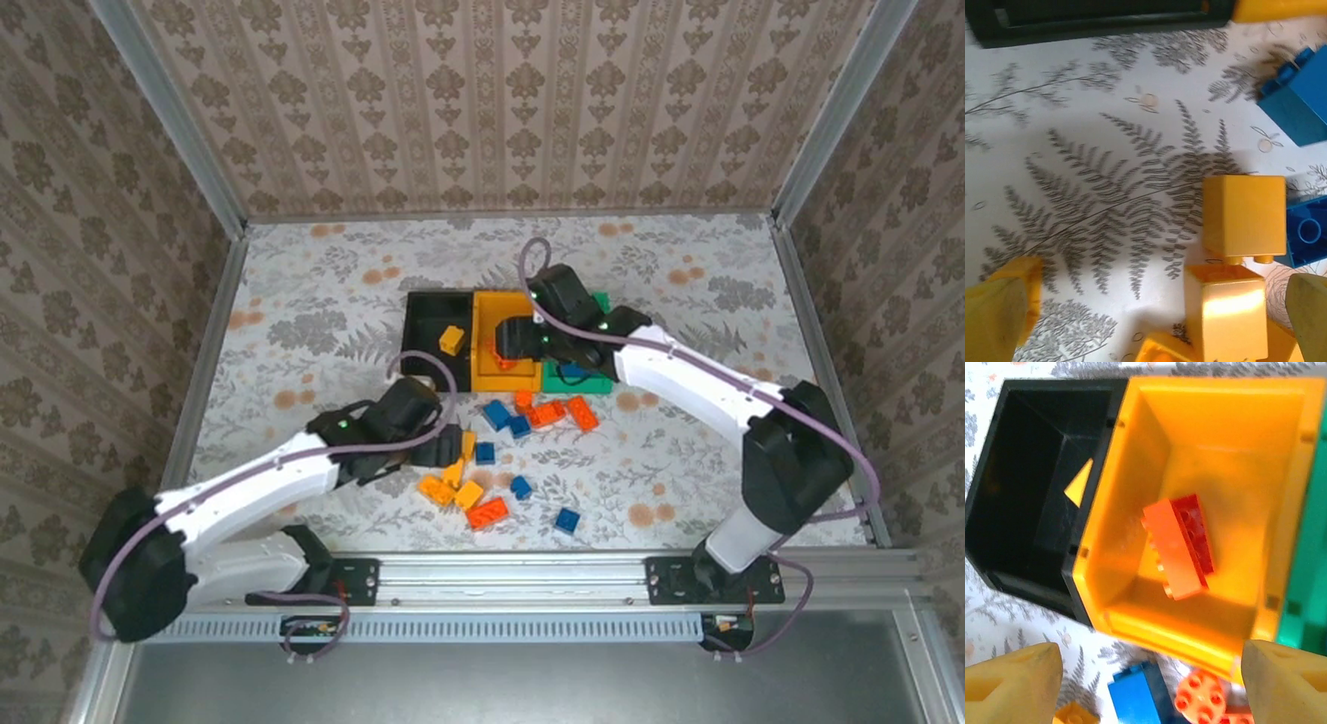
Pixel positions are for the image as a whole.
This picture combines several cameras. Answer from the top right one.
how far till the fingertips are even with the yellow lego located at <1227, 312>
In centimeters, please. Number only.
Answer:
2.6
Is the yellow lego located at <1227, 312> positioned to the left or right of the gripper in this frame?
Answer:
right
